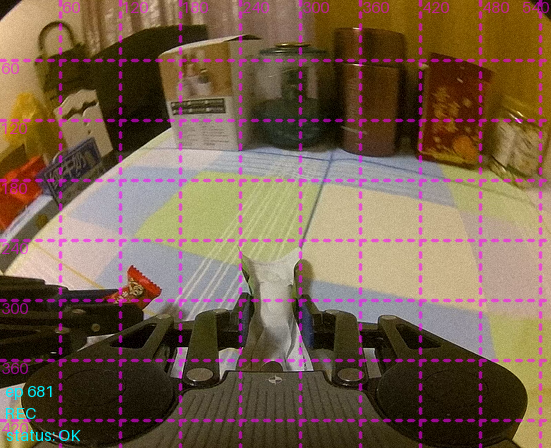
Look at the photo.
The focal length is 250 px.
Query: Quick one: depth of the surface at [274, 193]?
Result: 29.3 cm
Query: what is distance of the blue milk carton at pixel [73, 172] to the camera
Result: 60.0 cm
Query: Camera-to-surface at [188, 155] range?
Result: 39.8 cm
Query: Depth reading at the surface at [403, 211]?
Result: 25.0 cm
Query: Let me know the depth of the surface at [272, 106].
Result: 34.8 cm
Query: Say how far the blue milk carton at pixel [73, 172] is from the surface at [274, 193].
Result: 71.0 cm
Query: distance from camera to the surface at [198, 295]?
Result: 19.2 cm
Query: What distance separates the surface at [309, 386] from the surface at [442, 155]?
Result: 39.1 cm
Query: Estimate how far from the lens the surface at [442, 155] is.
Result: 31.3 cm
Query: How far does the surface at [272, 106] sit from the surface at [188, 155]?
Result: 15.9 cm
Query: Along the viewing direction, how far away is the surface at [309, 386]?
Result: 5.4 cm
